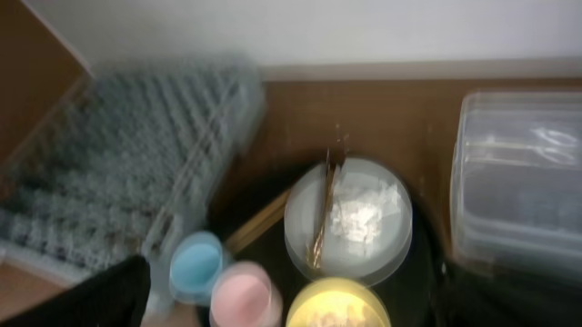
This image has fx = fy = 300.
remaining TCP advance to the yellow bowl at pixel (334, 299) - 19.6 centimetres
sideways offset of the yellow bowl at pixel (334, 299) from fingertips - Right by 5.7 centimetres
